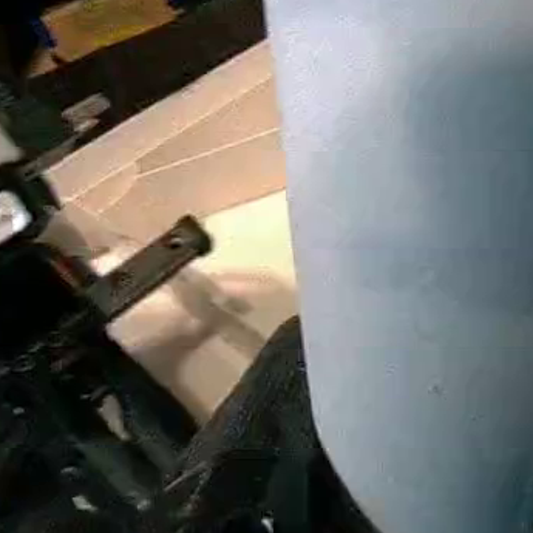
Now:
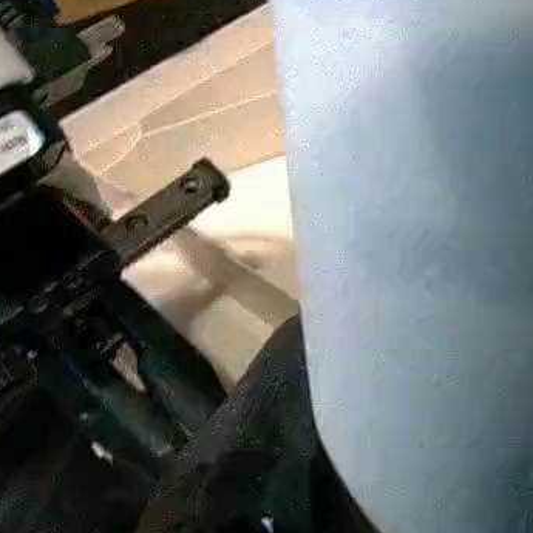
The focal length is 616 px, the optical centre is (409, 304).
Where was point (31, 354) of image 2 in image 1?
[18, 410]
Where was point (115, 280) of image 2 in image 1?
[99, 336]
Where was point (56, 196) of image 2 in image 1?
[44, 258]
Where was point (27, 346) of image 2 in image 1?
[13, 403]
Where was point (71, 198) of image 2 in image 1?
[60, 257]
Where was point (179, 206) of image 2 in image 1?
[164, 262]
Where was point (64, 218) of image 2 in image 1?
[50, 280]
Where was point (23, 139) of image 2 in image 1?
[10, 217]
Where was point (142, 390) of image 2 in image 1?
[127, 440]
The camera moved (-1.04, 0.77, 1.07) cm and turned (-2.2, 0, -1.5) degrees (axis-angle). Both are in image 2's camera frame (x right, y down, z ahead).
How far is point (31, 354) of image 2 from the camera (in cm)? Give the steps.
In image 1: (18, 410)
Lens distortion: small
Corrected for the turn = (18, 410) rotated by (2.2, 0, 1.5) degrees = (18, 376)
Disparity in y = 376 − 354 = 22 px
Pixels from centre = 376 − 304 = 72 px
Depth = (focal length × move down − pixels from centre × move ahead) ÷ disparity = (616 × 0.77 − 72 × 1.07) ÷ 22 = (474.32 − 77.04) ÷ 22 = 397.28 ÷ 22 = 18.1 cm
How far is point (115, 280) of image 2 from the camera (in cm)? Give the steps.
In image 1: (99, 336)
Lens distortion: small
Corrected for the turn = (99, 336) rotated by (2.2, 0, 1.5) degrees = (99, 304)
Disparity in y = 304 − 280 = 24 px
Pixels from centre = 304 − 304 = 0 px
Depth = (focal length × move down − pixels from centre × move ahead) ÷ disparity = (616 × 0.77 − 0 × 1.07) ÷ 24 = (474.32 − 0) ÷ 24 = 474.32 ÷ 24 = 19.8 cm
